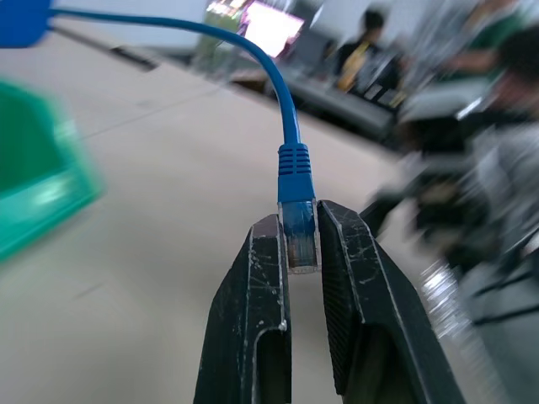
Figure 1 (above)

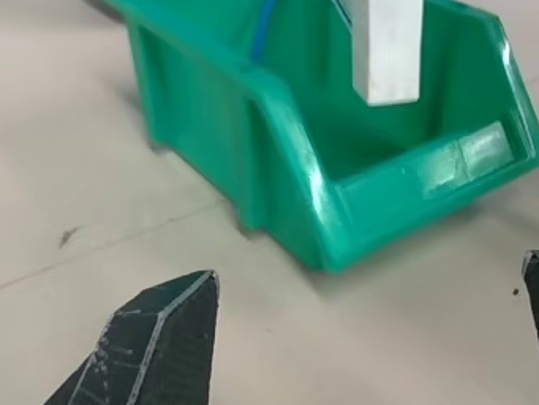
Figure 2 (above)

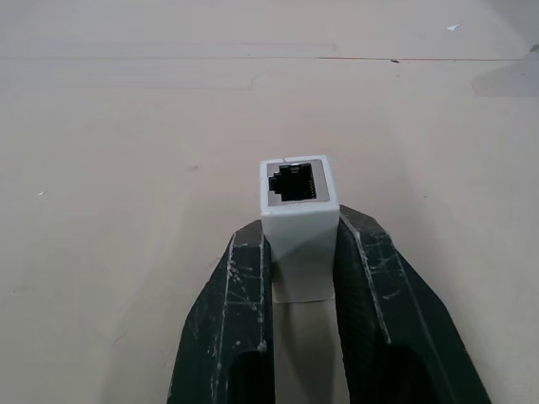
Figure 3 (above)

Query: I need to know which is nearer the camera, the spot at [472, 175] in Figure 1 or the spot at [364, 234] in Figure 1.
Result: spot at [364, 234] in Figure 1
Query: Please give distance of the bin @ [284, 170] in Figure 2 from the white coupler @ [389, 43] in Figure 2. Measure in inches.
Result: 2.6
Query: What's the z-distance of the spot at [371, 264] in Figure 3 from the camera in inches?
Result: 2.7
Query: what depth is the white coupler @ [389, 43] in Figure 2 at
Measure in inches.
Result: 9.7
